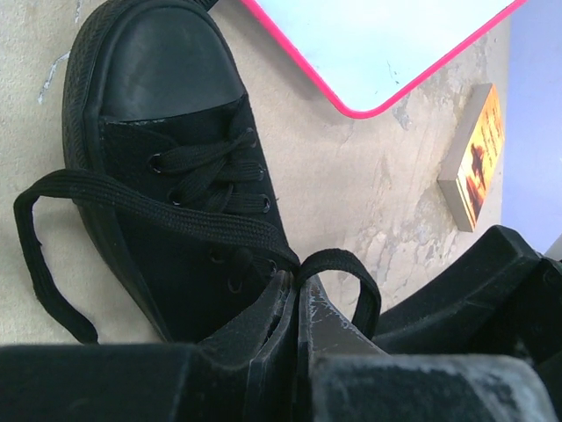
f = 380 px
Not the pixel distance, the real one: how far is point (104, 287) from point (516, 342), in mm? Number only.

182

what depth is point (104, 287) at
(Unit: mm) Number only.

190

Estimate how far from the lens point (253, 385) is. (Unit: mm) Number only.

49

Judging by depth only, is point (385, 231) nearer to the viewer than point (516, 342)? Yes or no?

no

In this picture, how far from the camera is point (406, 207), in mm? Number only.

386

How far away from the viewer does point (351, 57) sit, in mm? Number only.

229

